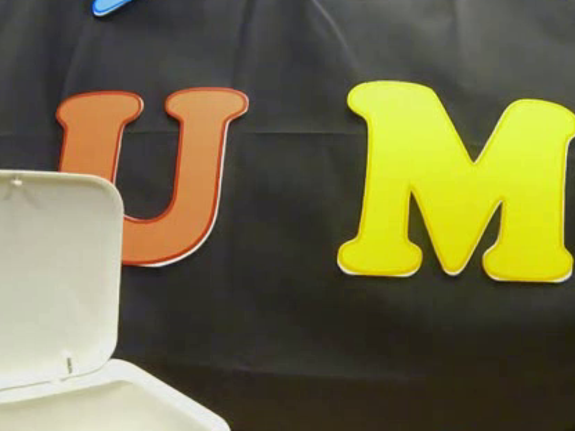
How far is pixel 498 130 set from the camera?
1.884 ft

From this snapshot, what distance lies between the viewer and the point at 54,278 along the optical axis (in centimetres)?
32.3

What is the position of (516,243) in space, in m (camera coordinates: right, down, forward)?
(0.318, 0.039, 0.558)

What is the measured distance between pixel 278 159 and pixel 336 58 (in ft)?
0.634

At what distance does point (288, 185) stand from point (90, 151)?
12.65 inches

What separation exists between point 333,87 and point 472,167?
0.766 feet

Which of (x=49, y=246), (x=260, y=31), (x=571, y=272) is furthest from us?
(x=260, y=31)

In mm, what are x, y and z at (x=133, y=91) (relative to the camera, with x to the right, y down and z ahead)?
(-246, -225, 649)

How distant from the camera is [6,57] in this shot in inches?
25.20

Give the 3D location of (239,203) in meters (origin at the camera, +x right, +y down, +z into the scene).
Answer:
(-0.066, -0.019, 0.610)

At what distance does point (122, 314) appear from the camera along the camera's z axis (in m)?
0.617

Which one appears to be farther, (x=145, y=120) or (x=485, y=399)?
(x=145, y=120)

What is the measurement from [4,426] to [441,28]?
0.776 m

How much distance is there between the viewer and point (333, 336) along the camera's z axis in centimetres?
58.0

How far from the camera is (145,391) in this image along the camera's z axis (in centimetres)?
33.1

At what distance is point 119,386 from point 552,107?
69.3 cm

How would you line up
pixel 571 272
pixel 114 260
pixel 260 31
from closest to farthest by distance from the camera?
1. pixel 114 260
2. pixel 571 272
3. pixel 260 31

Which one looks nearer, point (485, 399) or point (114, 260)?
point (114, 260)

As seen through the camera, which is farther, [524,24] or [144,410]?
[524,24]

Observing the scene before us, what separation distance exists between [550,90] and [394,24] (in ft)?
0.872

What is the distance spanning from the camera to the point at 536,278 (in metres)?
0.550

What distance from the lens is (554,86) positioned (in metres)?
0.571

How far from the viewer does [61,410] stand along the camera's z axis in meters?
0.319
